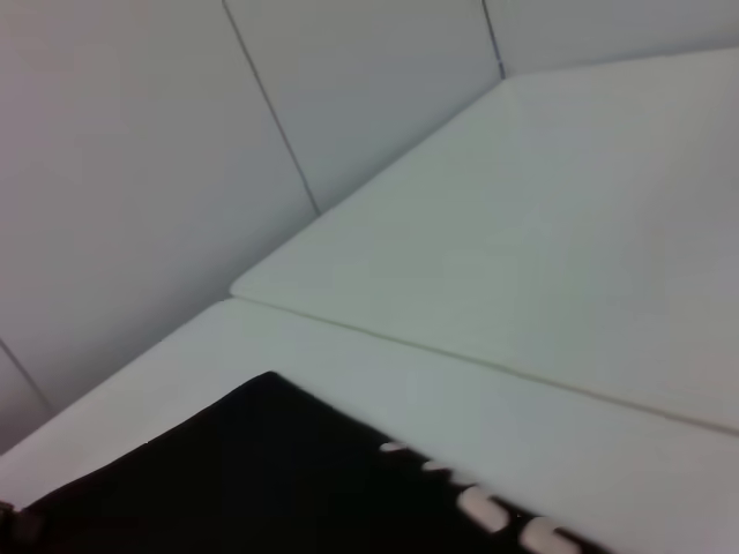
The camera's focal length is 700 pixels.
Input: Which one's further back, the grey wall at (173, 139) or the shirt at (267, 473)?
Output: That's the grey wall.
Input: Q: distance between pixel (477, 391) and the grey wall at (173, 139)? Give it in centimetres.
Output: Straight line: 47.9 cm.
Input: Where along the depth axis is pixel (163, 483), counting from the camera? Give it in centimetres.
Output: Its depth is about 52.1 cm.
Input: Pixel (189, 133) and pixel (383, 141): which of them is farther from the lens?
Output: The more distant is pixel (383, 141).
